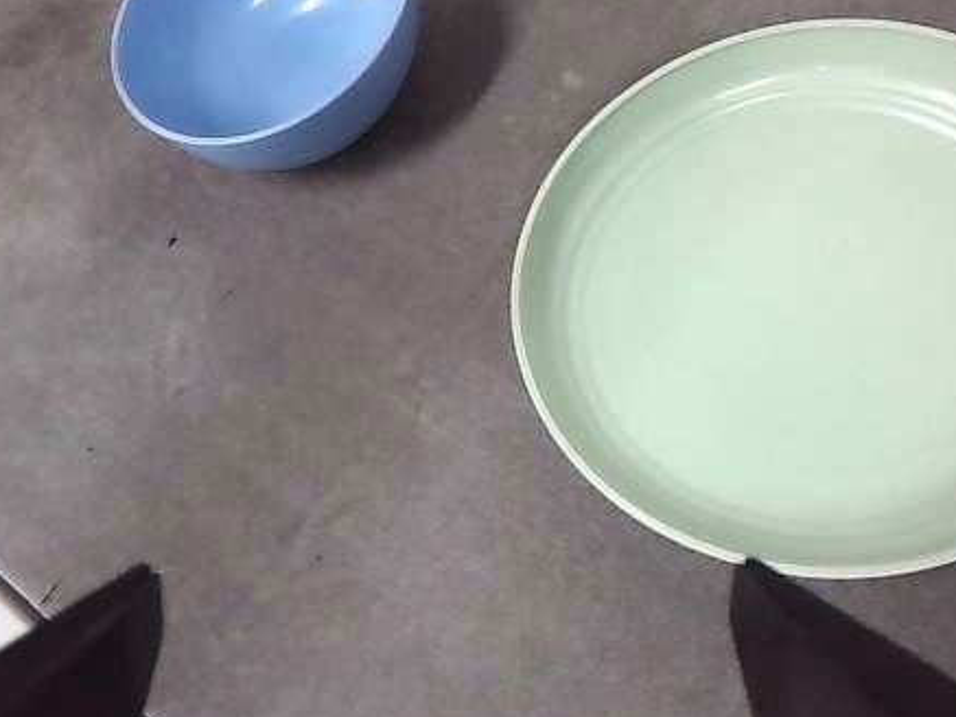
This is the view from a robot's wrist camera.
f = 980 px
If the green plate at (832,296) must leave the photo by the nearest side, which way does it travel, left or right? Right
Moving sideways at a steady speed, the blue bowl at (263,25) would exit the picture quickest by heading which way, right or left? Left
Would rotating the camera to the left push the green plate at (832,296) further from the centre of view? Yes
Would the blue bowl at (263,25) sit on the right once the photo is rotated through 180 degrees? Yes
